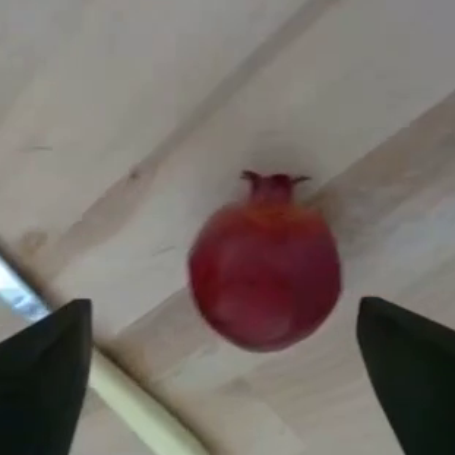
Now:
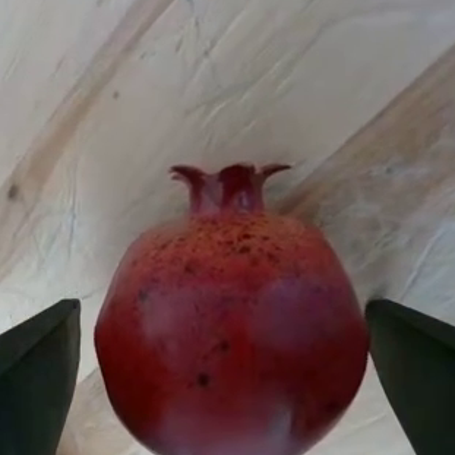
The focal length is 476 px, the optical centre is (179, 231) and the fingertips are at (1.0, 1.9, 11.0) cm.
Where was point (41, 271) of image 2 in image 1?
[145, 228]
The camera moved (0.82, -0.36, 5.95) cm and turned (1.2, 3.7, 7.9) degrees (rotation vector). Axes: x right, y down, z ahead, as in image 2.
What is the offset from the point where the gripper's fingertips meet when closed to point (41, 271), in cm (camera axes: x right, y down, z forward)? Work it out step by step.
In image 1: (145, 228)
Lens distortion: small
Without the rotation = (145, 228) rotated by (-1.2, -3.7, -7.9) degrees = (115, 245)
Disparity in x = 115 - 41 = 74 px
Pixels from centre = 115 - 179 = -64 px
Depth = (focal length * move right - pixels from centre * move ahead) / disparity = (476 * 0.82 - (-64) * 5.95) / 74 = (390.32 - (-380.8)) / 74 = 771.12 / 74 = 10.4 cm
Right of the camera = (x - centre x) * depth / focal length = (41 - 179) * 10.4 / 476 = -3.0 cm
Down from the camera = (y - centre y) * depth / focal length = (271 - 231) * 10.4 / 476 = 0.9 cm
Offset = (right, down, depth) - fingertips = (-3.0, 0.9, 10.4) - (1.0, 1.9, 11.0) = (-4.0, -1.0, -0.6) cm
Would the fingertips close on that exact spot? maybe
